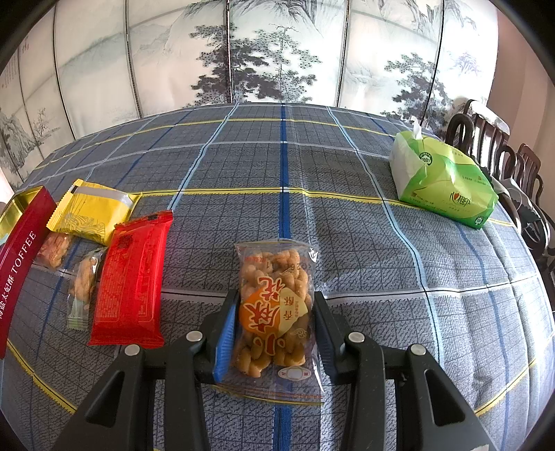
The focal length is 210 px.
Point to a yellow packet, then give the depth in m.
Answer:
(92, 212), 0.149 m

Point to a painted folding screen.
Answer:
(278, 52)

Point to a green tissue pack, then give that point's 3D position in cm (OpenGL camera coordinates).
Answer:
[444, 180], at (17.1, 5.9, -15.7)

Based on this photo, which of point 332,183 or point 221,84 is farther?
point 221,84

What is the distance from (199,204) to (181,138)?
181 mm

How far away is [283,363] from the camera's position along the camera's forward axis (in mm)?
92

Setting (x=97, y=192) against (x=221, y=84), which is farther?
(x=221, y=84)

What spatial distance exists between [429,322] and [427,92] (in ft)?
3.89

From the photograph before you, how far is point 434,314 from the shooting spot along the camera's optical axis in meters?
0.11

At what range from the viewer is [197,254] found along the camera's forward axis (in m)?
0.15

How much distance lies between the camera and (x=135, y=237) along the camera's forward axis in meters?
0.14

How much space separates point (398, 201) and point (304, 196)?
10.3 centimetres

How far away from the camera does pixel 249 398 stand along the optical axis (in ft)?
0.29

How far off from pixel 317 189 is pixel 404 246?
0.10 meters

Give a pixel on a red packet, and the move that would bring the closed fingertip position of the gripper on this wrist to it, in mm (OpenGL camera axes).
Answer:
(134, 278), offset (-94, 11, 10)

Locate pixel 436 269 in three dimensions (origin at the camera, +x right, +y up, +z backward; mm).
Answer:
(136, -24, -139)

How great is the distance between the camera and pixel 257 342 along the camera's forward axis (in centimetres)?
9.4

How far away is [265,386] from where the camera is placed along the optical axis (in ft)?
0.30

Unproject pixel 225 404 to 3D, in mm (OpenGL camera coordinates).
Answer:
(-25, -86, -85)

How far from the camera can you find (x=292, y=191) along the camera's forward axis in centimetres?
19.5

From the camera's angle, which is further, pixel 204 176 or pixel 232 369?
pixel 204 176
